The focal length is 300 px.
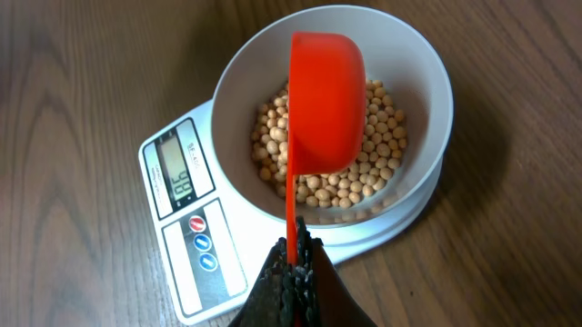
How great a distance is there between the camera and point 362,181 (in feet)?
0.547

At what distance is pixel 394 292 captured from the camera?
0.190 m

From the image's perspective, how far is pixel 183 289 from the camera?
0.207 meters

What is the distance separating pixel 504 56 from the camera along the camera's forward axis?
8.41 inches

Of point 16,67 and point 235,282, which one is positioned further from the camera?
point 16,67

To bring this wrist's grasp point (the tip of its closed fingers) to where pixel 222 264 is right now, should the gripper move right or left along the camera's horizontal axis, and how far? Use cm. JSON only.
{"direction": "left", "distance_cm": 4.5}

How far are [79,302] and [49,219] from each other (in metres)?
0.086

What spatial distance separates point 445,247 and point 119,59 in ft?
1.133

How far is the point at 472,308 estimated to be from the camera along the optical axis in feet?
0.581

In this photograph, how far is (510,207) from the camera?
18.7cm

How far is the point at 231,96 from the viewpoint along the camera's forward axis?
17.0 centimetres

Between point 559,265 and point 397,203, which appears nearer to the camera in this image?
point 397,203

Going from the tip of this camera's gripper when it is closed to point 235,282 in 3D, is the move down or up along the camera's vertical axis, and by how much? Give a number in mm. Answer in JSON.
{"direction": "down", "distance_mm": 45}

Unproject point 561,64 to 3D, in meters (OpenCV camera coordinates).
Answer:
(0.190, -0.067, 0.203)

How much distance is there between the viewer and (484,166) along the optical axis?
0.197 metres

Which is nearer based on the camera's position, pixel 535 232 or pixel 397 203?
pixel 397 203

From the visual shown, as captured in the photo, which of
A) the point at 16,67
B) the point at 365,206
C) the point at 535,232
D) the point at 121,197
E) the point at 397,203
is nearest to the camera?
the point at 397,203

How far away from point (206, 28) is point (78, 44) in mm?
163

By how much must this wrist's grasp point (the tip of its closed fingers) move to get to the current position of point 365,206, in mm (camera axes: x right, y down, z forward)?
(41, -11, 61)

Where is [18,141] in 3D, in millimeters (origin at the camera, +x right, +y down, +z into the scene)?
(-289, -22, 313)

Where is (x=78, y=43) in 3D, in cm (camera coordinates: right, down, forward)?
(-23.9, -13.5, 33.2)

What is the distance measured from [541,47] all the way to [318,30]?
16.9 cm

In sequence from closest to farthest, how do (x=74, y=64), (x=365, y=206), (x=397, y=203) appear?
1. (x=397, y=203)
2. (x=365, y=206)
3. (x=74, y=64)

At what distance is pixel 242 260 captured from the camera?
19.8 centimetres

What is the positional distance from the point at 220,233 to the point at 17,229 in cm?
22.4

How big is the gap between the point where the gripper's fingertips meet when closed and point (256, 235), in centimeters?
10.7

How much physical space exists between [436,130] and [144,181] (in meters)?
0.234
